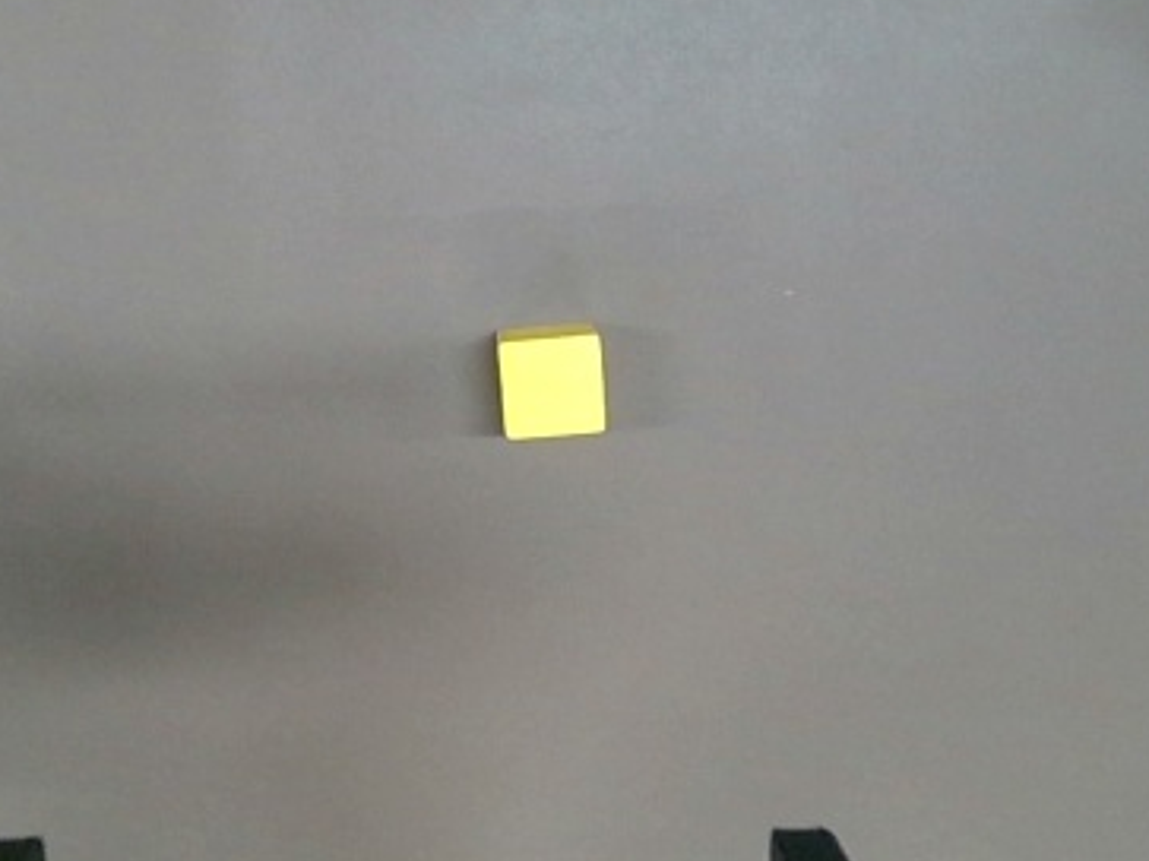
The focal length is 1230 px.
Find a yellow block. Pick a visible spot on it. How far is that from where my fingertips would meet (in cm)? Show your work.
Where the fingertips would meet: pixel (411, 856), depth ~ 16.4 cm
Yellow block: pixel (552, 365), depth ~ 59.6 cm
Forward = object depth - fingertip depth = 59.6 - 16.4 = 43.2 cm
Right of the fingertips ~ 4.0 cm
Down from the fingertips ~ -8.1 cm
Total distance = sqrt(forward**2 + right**2 + down**2) = sqrt(43.2**2 + 4.0**2 + (-8.1)**2) = 44.1 cm
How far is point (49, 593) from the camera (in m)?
0.670
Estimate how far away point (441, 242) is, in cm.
63.1
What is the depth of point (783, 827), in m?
0.699
